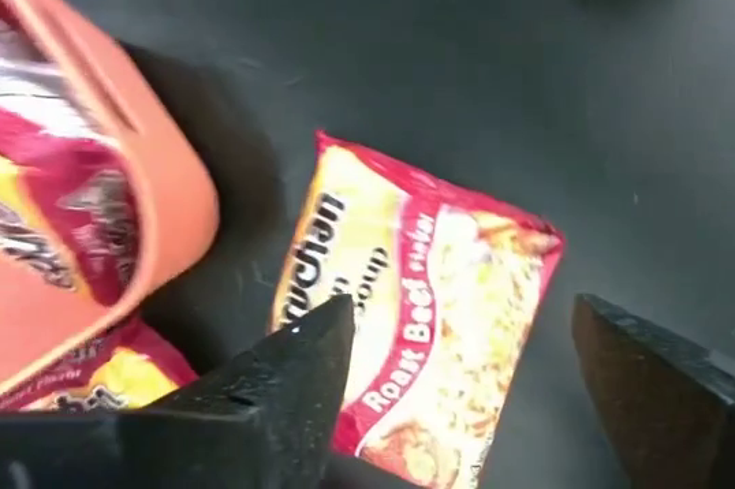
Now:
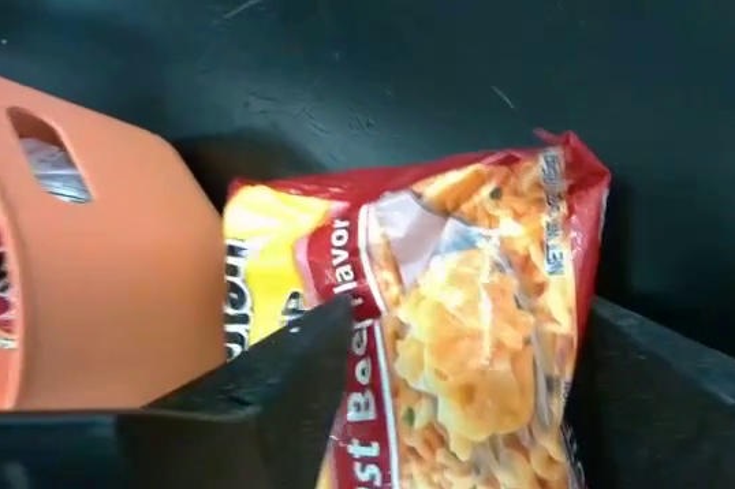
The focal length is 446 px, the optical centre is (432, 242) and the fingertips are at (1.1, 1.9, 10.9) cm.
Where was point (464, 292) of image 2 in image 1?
[487, 290]
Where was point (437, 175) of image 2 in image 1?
[486, 212]
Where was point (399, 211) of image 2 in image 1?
[462, 224]
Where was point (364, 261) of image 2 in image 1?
[433, 245]
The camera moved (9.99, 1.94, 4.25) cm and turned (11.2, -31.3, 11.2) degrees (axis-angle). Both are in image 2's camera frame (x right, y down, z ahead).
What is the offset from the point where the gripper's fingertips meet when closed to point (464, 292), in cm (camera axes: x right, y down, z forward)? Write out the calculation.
Same point in image 1: (487, 290)
Lens distortion: small
Without the rotation = (487, 290) rotated by (-11.2, 31.3, -11.2) degrees = (817, 365)
Disparity in x = 817 − 464 = 353 px
Pixels from centre = 817 − 432 = 385 px
Depth = (focal length × move right − pixels from centre × move ahead) ÷ disparity = (446 × 9.99 − 385 × 4.25) ÷ 353 = (4455.54 − 1636.25) ÷ 353 = 2819.29 ÷ 353 = 8.0 cm
Right of the camera = (x − centre x) × depth ÷ focal length = (464 − 432) × 8.0 ÷ 446 = 0.6 cm
Down from the camera = (y − centre y) × depth ÷ focal length = (292 − 242) × 8.0 ÷ 446 = 0.9 cm
Offset = (right, down, depth) − fingertips = (0.6, 0.9, 8.0) − (1.1, 1.9, 10.9) = (-0.5, -1.0, -2.9) cm
Between the fingers? no
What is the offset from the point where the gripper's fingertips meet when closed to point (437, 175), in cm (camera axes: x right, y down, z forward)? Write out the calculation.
Same point in image 1: (486, 212)
Lens distortion: small
Without the rotation = (486, 212) rotated by (-11.2, 31.3, -11.2) degrees = (783, 264)
Disparity in x = 783 − 437 = 346 px
Pixels from centre = 783 − 432 = 351 px
Depth = (focal length × move right − pixels from centre × move ahead) ÷ disparity = (446 × 9.99 − 351 × 4.25) ÷ 346 = (4455.54 − 1491.75) ÷ 346 = 2963.79 ÷ 346 = 8.6 cm
Right of the camera = (x − centre x) × depth ÷ focal length = (437 − 432) × 8.6 ÷ 446 = 0.1 cm
Down from the camera = (y − centre y) × depth ÷ focal length = (175 − 242) × 8.6 ÷ 446 = -1.3 cm
Offset = (right, down, depth) − fingertips = (0.1, -1.3, 8.6) − (1.1, 1.9, 10.9) = (-1.0, -3.2, -2.3) cm
Between the fingers? no
